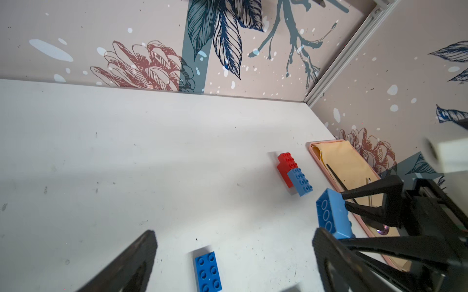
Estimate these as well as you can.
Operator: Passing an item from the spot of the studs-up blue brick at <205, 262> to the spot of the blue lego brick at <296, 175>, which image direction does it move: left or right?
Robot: right
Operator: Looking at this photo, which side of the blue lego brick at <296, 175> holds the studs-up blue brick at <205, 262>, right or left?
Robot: left
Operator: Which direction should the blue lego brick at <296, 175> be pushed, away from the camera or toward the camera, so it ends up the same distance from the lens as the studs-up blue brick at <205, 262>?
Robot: toward the camera
